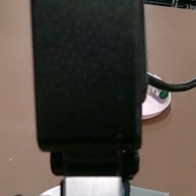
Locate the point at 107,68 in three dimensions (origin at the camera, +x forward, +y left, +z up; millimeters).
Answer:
(149, -3, 11)

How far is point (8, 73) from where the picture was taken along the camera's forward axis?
923mm

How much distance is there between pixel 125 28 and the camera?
0.487 feet

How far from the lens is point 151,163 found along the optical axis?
28.32 inches

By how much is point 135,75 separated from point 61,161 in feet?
0.158

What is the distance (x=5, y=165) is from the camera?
2.227 ft

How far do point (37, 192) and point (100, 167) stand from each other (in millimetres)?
498

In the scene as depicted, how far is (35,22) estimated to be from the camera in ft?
0.491

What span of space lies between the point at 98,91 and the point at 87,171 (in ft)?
0.120

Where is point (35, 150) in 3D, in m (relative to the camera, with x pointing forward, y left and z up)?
(0.716, 0.113, -0.096)

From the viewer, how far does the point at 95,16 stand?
0.489 feet

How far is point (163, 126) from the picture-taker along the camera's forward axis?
0.813m

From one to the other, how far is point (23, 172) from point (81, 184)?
0.524 meters

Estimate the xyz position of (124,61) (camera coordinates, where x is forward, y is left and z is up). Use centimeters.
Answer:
(14.9, -1.0, 1.4)

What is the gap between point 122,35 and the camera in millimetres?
148

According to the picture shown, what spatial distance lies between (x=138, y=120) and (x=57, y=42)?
0.141 feet

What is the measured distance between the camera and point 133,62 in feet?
0.487

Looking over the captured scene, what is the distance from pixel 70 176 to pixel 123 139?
3.2cm
